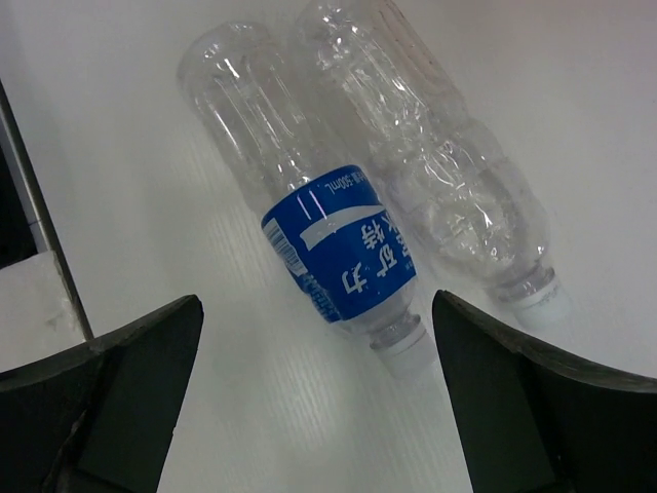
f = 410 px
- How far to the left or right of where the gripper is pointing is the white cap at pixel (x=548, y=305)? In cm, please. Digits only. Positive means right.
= 12.3
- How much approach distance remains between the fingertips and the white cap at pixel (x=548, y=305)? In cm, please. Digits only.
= 3.5
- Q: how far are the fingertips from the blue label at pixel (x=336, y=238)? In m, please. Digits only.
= 0.051
